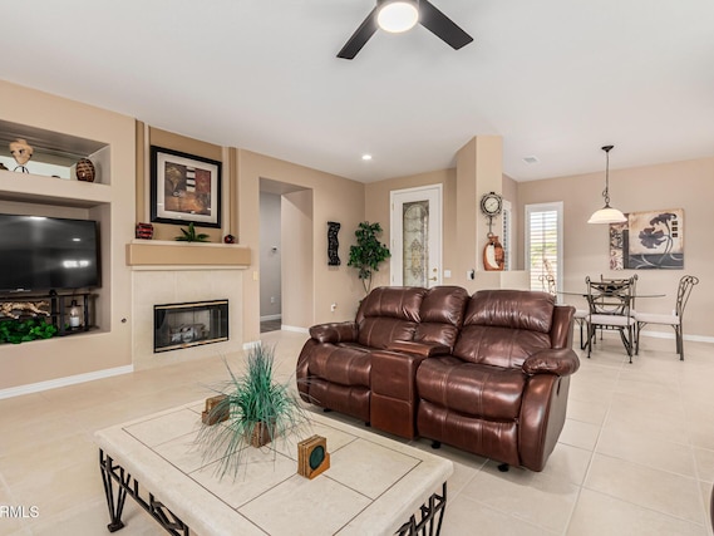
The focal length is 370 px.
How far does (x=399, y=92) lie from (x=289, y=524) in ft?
11.9

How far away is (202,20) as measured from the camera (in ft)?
8.51

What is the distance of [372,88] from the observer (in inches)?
141

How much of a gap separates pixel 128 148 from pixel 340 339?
329 centimetres

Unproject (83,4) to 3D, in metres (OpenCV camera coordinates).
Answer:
(-1.80, -1.73, 2.42)

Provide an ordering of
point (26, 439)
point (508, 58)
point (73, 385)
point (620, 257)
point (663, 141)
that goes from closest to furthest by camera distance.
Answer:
point (26, 439) < point (508, 58) < point (73, 385) < point (663, 141) < point (620, 257)

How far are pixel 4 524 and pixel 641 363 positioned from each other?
19.5 ft

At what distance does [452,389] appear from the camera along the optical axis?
7.43 feet

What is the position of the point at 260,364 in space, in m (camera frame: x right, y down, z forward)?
(-0.43, 0.43, 1.65)

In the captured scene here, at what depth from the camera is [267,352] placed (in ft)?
5.93

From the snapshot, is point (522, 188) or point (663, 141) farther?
point (522, 188)

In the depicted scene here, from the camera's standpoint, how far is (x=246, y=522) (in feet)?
3.72

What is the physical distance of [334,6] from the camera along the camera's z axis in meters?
2.46

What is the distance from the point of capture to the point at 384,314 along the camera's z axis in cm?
344

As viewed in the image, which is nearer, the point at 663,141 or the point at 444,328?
the point at 444,328

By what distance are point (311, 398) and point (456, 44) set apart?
2753 millimetres

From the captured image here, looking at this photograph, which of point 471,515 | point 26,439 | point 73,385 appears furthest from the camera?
point 73,385

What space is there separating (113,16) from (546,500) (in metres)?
4.02

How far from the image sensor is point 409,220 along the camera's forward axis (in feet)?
23.1

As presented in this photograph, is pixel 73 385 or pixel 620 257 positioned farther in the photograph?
pixel 620 257

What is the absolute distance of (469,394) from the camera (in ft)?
7.23

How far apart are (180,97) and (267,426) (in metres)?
3.51

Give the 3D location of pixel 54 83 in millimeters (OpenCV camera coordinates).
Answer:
(-2827, -1723, 3432)
